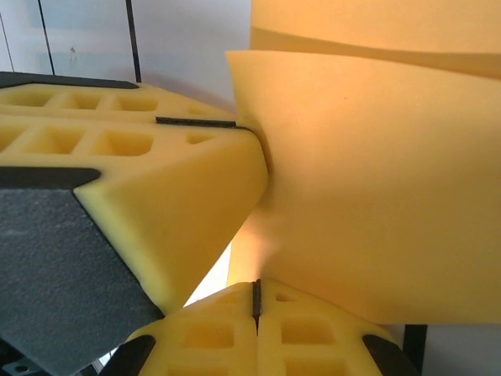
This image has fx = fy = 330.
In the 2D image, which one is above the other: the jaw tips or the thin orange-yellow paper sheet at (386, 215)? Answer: the thin orange-yellow paper sheet at (386, 215)
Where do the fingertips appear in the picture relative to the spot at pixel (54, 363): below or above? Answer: above
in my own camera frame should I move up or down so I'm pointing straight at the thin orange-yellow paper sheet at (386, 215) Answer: up
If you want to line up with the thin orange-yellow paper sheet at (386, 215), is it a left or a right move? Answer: right
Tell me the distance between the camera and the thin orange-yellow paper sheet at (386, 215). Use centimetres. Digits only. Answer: 6.1
